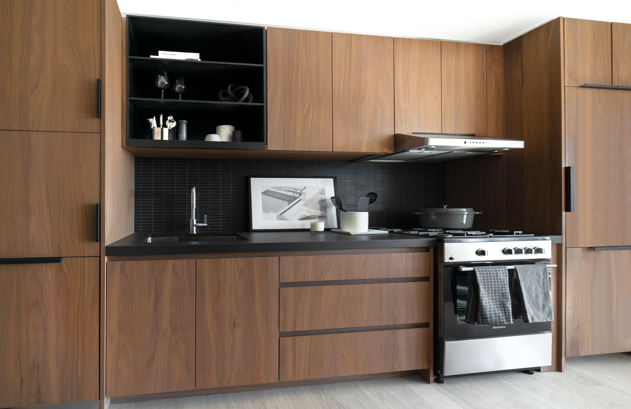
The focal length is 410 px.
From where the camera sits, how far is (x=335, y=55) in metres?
2.68

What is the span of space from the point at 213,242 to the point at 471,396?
161 cm

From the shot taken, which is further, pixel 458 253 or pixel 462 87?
pixel 462 87

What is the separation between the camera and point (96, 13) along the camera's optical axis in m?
1.98

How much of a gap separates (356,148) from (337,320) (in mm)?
1113

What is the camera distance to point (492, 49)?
9.71 ft

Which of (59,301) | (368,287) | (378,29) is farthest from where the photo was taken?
(378,29)

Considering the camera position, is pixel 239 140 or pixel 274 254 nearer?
pixel 274 254

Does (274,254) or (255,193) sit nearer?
(274,254)

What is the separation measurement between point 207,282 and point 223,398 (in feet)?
2.16

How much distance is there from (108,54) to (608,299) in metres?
3.20

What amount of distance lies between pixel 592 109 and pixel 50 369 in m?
3.33

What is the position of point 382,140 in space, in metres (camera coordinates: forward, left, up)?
(2.77, -0.45, 0.43)

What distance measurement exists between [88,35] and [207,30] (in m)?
0.80

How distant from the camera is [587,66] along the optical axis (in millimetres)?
2559

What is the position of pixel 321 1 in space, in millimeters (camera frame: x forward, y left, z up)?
(2416, -32, 1186)

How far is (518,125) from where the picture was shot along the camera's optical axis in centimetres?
285

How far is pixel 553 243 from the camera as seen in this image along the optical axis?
2500 mm

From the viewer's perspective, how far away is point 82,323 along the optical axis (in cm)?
198

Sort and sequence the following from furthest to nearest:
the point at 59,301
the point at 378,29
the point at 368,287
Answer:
the point at 378,29 > the point at 368,287 > the point at 59,301

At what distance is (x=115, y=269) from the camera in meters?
2.03

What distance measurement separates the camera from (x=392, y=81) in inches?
109

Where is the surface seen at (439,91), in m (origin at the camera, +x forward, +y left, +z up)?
(2.84, -0.85, 0.77)
